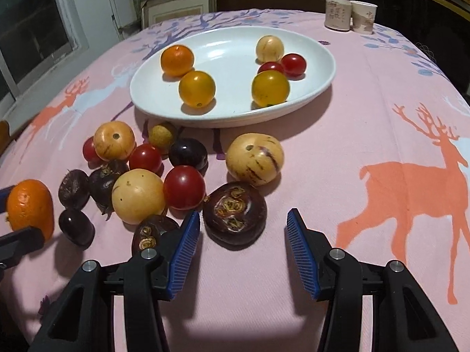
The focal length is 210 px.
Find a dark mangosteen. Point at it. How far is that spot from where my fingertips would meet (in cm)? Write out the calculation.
Where the fingertips would meet: pixel (246, 218), depth ≈ 12.9 cm
Dark mangosteen: pixel (234, 218), depth ≈ 12.1 cm
Forward = object depth - fingertip depth = 12.1 - 12.9 = -0.8 cm
Right of the fingertips ≈ -0.7 cm
Down from the fingertips ≈ -0.2 cm
Straight-line distance = √(forward² + right² + down²) = √((-0.8)² + (-0.7)² + (-0.2)²) = 1.1 cm
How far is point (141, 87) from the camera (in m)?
0.231
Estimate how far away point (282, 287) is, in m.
0.108
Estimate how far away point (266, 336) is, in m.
0.088
